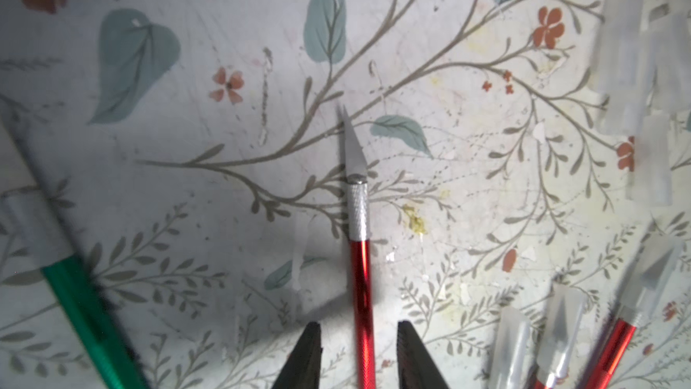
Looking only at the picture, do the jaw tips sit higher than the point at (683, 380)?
yes
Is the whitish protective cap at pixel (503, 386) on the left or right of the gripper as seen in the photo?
right
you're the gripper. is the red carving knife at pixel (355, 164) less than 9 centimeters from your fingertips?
yes
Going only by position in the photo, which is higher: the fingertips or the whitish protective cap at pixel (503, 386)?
the fingertips
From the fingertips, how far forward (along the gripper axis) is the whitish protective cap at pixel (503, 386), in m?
0.007
